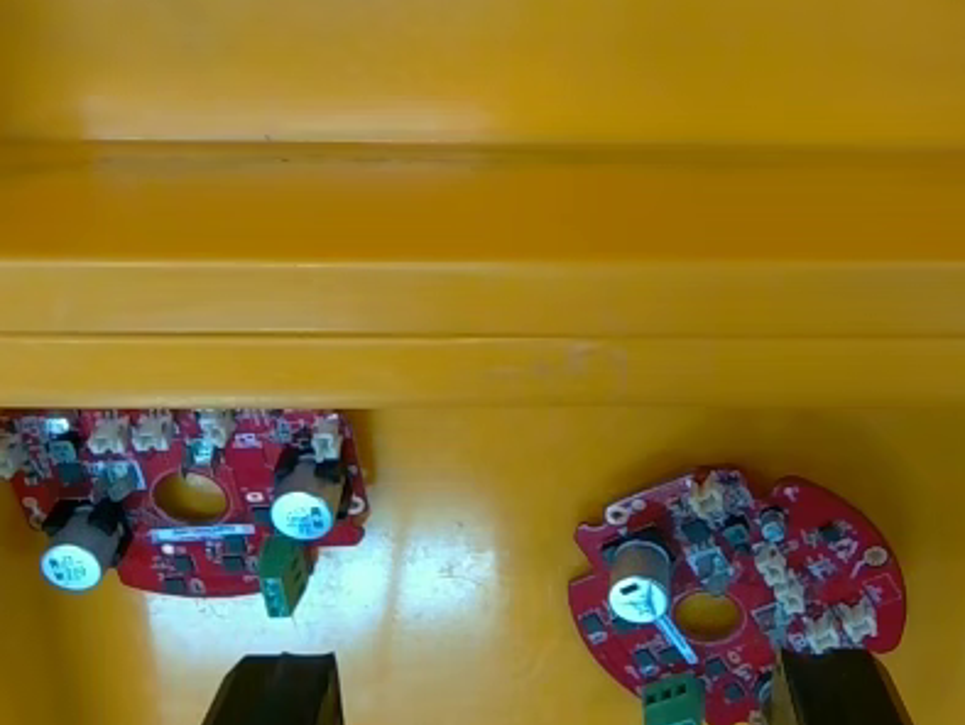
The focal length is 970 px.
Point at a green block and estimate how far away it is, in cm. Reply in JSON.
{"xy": [672, 706], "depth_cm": 27.2}
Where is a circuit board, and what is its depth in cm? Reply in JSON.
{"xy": [794, 564], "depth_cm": 25.7}
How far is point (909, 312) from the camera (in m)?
0.178
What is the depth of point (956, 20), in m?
0.225
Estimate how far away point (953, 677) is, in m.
0.287
